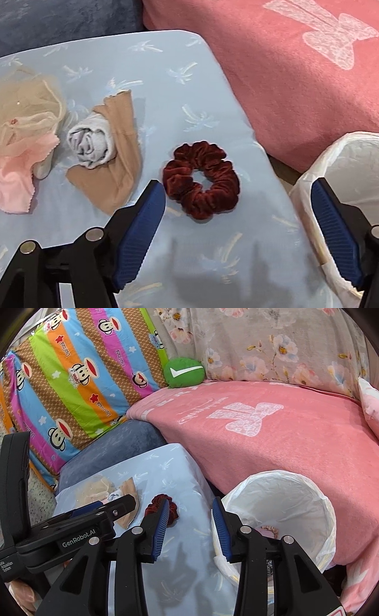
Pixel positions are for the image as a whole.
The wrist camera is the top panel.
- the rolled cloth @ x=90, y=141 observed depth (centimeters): 23.5
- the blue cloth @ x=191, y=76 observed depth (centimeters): 36.1
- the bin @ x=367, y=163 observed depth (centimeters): 33.9
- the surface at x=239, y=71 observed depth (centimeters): 45.9
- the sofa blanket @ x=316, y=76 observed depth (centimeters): 35.0
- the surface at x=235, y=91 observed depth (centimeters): 49.6
